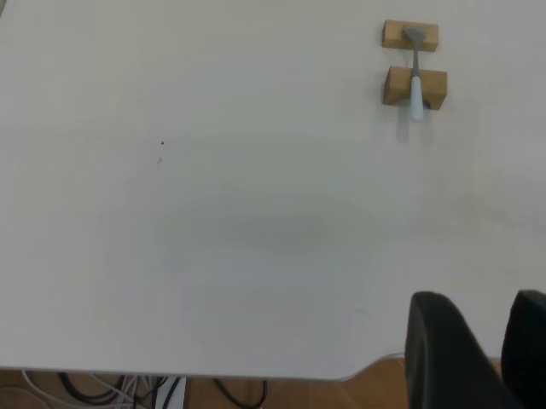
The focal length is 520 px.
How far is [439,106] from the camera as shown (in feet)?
2.432

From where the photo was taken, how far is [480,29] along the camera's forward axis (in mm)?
817

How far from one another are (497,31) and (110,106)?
0.596 meters

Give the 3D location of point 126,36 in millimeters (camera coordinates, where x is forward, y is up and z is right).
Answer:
(804, 267, -232)

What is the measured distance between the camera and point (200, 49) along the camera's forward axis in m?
0.795

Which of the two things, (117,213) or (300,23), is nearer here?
(117,213)

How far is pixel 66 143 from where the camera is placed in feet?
2.364

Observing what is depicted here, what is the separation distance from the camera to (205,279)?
64.0cm

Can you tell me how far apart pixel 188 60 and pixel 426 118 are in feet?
1.179

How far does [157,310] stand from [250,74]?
1.214ft

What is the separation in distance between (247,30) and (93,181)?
13.08 inches

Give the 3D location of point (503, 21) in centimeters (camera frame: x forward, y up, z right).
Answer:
(82.3, 29.6, 35.1)

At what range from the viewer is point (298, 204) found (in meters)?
0.685

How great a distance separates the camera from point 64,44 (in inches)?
31.33

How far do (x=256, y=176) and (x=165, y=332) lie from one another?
0.762 ft

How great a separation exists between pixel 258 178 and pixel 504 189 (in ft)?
1.068

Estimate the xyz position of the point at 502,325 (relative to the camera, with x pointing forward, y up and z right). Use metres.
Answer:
(0.617, -0.135, 0.261)

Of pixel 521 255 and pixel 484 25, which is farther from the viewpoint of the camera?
pixel 484 25

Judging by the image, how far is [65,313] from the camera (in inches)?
24.40

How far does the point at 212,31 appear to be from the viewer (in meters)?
0.811

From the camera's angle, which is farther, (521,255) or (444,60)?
(444,60)
